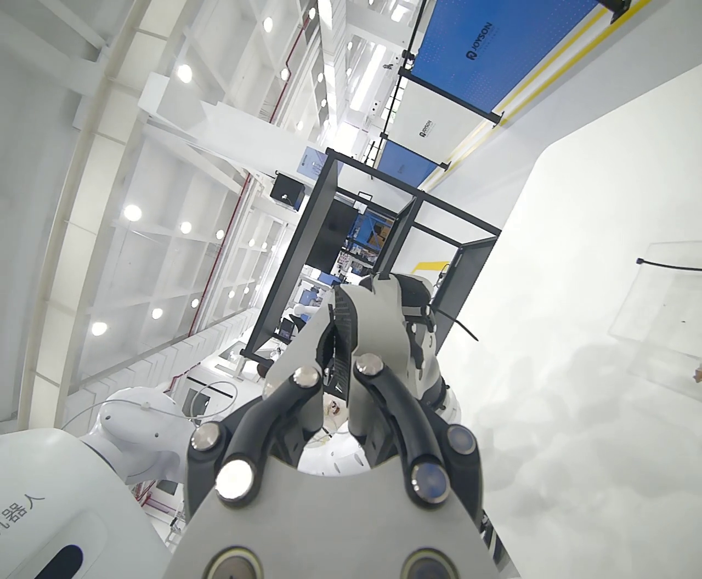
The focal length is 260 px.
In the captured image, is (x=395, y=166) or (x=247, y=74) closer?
(x=247, y=74)

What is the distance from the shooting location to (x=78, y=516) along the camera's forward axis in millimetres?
201

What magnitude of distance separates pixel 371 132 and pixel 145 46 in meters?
4.11

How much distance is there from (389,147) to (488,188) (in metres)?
2.28

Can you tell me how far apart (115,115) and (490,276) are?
2.74m

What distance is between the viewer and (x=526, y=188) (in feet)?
1.76

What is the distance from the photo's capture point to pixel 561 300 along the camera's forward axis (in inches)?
13.41

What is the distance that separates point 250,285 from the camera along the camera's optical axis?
5.60 meters

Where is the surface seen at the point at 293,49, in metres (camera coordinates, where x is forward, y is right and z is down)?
(3.789, -0.707, -3.499)

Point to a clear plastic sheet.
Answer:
[658,312]

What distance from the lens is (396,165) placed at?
14.204 ft

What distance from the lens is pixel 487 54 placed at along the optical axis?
212.4cm

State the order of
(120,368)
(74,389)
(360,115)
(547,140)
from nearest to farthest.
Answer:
(547,140), (74,389), (120,368), (360,115)

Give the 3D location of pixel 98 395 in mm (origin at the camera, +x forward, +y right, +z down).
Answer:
(2711, -2585, 1194)

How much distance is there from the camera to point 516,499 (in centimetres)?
28.1

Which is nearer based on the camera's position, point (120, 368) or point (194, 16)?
point (194, 16)

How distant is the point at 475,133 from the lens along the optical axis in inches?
123.47

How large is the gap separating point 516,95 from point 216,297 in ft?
16.17
